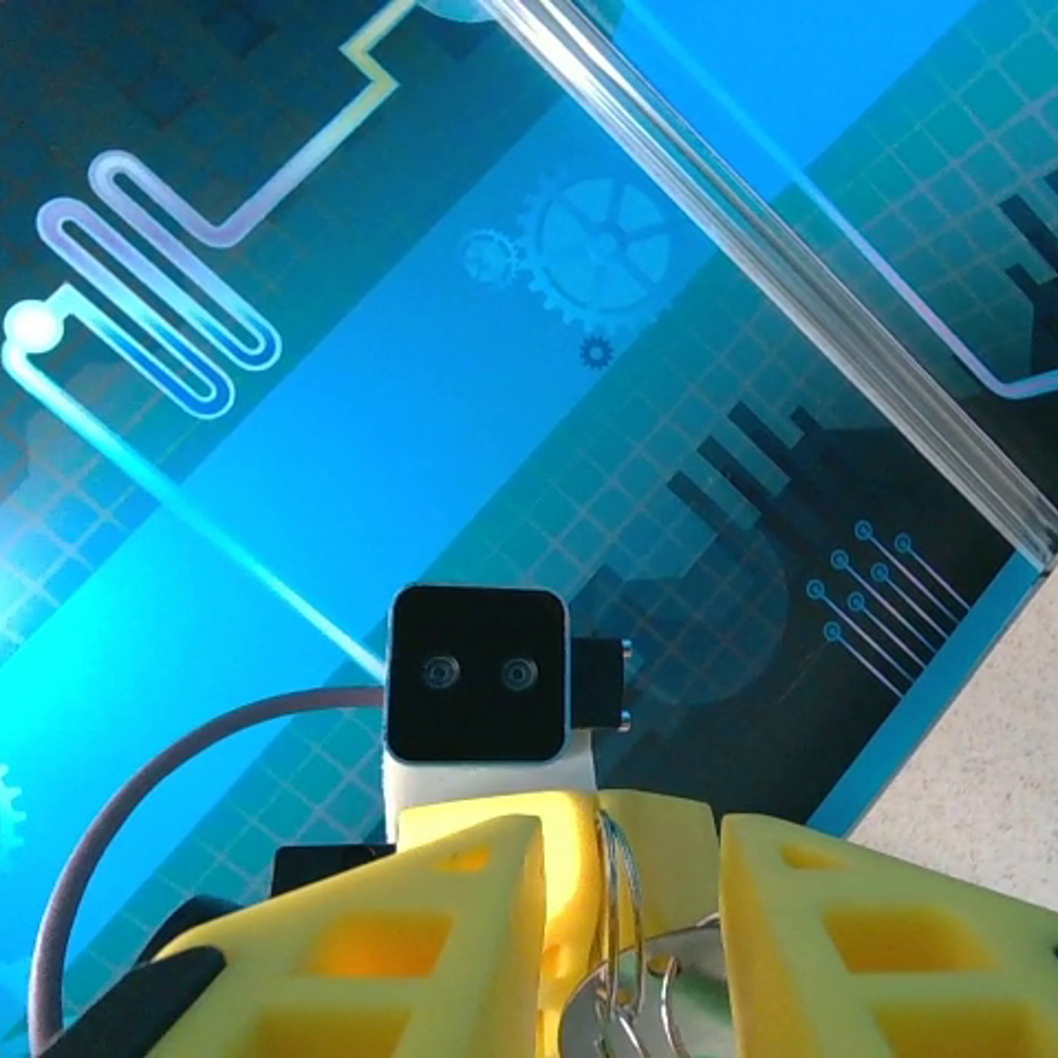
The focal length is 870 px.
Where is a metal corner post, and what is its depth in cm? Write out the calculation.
Pixel: (750, 243)
Opposite edges: (760, 290), (806, 245)
Apparent span = sqrt((806 - 760)^2 + (290 - 245)^2) = 64 px
True span ≈ 5.5 cm
Distance from the camera = focal length * true span / apparent span = 870 * 5.5 / 64 = 74.8 cm
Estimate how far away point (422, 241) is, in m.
0.730
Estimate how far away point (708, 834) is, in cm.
13.1
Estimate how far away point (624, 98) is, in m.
0.745
